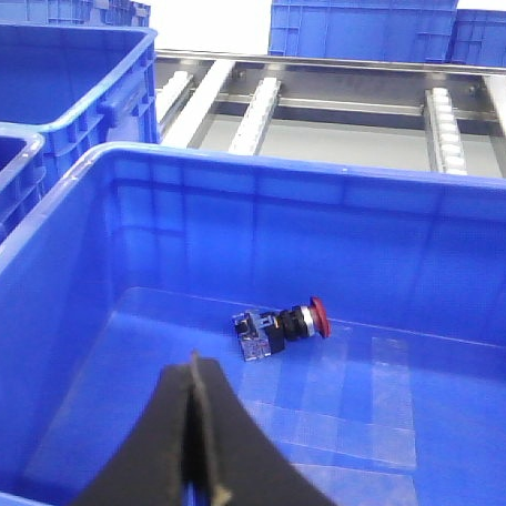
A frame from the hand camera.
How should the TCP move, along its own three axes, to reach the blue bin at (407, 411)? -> 176mm to the right, then 201mm down, then 271mm forward
